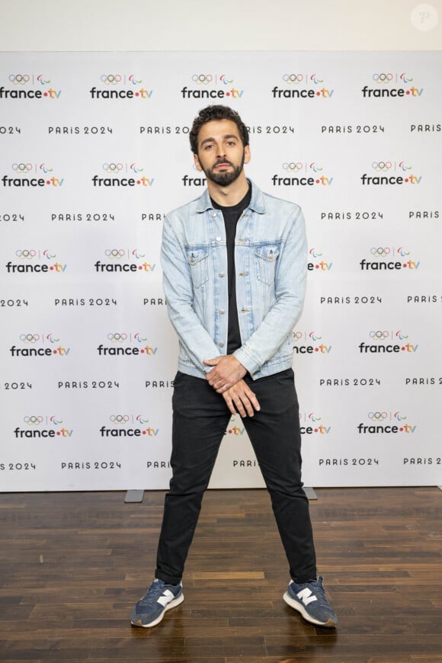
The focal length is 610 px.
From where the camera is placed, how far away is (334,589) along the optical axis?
255 cm

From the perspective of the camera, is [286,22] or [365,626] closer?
[365,626]

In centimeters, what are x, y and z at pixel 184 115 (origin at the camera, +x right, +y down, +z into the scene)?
(-21, -124, 349)

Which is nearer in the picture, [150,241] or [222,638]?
[222,638]

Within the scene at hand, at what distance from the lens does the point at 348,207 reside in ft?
11.7

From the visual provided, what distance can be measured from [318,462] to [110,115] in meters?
2.40

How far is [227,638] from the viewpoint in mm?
2232

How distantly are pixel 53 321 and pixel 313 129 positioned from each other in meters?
1.89

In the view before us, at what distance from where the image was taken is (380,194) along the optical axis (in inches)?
140

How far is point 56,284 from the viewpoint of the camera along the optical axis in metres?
3.59

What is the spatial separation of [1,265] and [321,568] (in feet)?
7.94

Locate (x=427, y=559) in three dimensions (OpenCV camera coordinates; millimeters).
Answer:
(949, 1051, 2801)

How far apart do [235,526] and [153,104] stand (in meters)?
2.39

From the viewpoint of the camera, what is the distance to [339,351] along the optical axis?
3.67m

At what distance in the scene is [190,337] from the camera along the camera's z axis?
7.49ft

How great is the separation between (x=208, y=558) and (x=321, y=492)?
1.08 metres

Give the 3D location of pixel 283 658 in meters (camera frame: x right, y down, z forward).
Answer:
(0.22, 1.14, 2.12)

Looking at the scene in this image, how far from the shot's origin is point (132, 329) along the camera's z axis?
363 centimetres

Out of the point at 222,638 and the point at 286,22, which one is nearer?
the point at 222,638

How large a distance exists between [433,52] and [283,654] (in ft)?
10.5

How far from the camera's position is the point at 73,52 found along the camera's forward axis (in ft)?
11.3
